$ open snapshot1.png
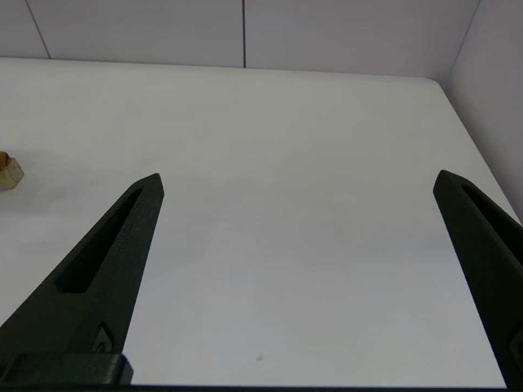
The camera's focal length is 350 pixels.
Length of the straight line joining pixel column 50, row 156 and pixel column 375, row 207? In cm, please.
44.9
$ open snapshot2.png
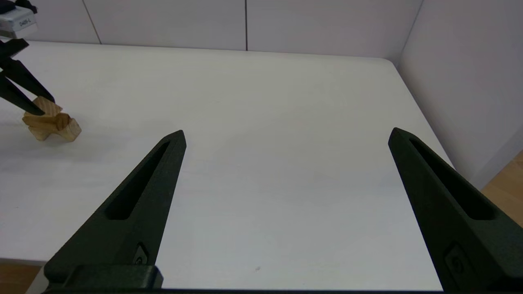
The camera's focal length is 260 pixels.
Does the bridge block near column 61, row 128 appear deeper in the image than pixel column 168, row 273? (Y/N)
Y
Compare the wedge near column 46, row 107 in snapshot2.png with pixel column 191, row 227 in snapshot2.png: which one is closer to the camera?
pixel column 191, row 227 in snapshot2.png
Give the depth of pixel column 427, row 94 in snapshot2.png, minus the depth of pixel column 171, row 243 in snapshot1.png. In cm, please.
18.2
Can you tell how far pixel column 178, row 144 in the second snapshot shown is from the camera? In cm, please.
11.4
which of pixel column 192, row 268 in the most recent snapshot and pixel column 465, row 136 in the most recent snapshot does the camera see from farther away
pixel column 465, row 136 in the most recent snapshot
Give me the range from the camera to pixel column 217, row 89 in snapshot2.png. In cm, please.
57.4
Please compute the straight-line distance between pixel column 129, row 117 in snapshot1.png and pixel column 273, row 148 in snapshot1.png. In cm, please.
24.8
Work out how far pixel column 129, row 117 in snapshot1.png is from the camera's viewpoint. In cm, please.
57.6
